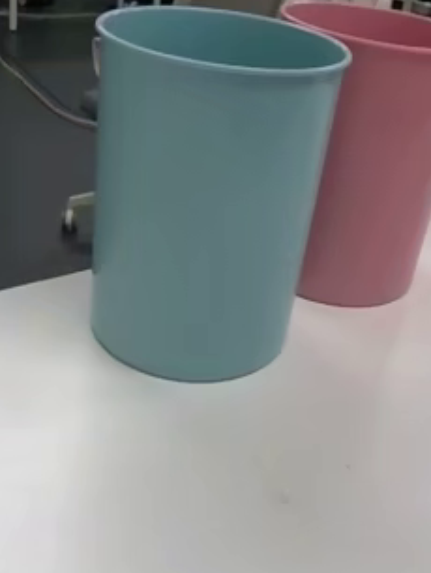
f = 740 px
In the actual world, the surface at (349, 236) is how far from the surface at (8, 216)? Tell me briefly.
roughly 201.8 cm
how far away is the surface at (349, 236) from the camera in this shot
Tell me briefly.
54.1 cm, roughly.
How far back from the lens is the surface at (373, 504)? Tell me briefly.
Maybe 40.6 cm.
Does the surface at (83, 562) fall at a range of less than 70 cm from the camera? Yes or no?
Yes
